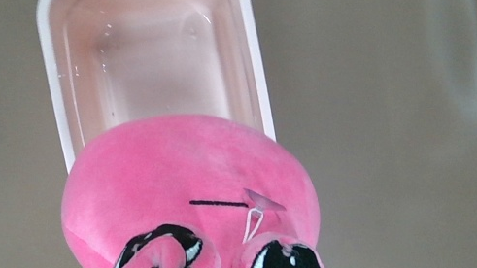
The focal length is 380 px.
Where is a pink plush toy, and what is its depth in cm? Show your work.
Location: (172, 193)
Endpoints: (64, 192), (316, 241)
Apparent size = √((316 − 64)² + (241 − 192)²) = 257 px
True size ≈ 14.8 cm
Depth = focal length × true size ÷ apparent size = 380 × 14.8 ÷ 257 = 21.9 cm
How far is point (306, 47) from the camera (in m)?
0.552
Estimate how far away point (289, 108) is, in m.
0.558
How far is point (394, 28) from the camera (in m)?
0.553
